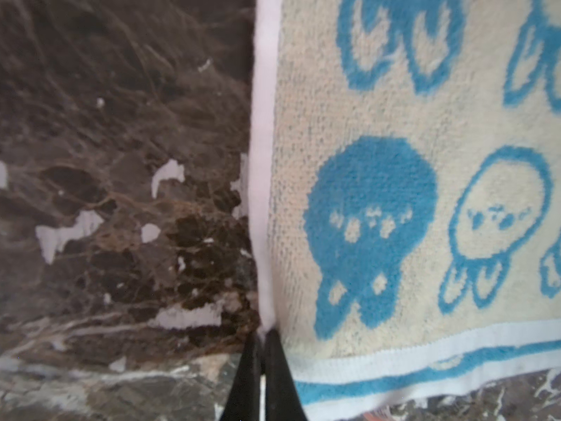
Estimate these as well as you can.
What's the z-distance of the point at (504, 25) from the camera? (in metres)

0.083 metres

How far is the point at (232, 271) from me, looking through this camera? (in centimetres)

8.6 centimetres

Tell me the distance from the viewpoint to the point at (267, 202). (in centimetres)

8.0 centimetres

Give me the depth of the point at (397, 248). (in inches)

3.8 inches

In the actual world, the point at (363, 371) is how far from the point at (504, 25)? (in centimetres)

13.6 centimetres

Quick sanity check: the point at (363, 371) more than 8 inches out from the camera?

no

